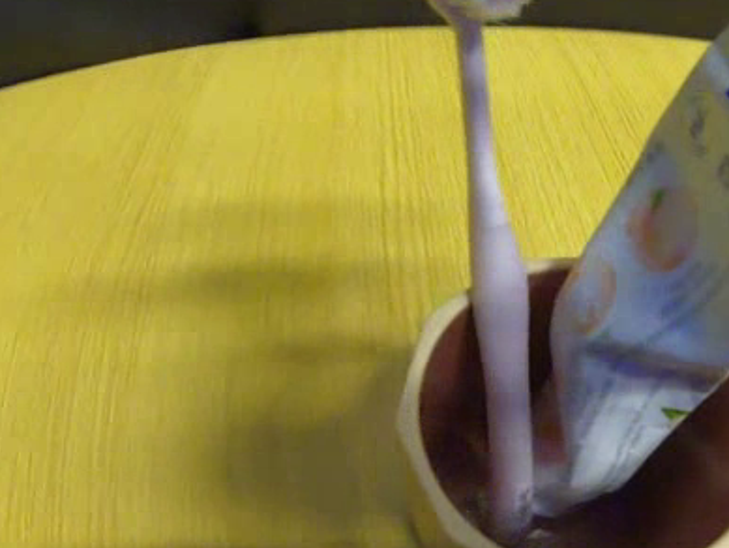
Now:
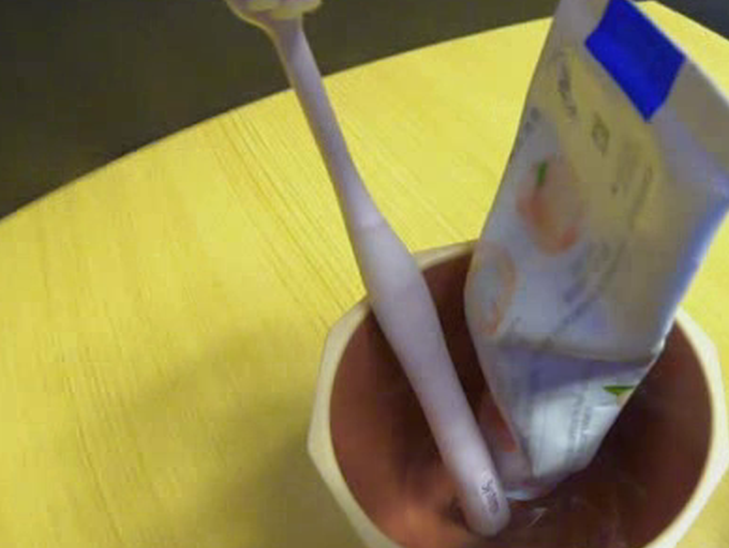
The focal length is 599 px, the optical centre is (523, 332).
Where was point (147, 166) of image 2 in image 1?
[683, 48]
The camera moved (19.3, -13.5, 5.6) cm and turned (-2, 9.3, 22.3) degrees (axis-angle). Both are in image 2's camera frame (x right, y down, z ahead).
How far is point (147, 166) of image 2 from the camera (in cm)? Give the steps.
Same point in image 1: (683, 48)
Lens distortion: too large to triangulate
Estimated depth ~ 30.9 cm
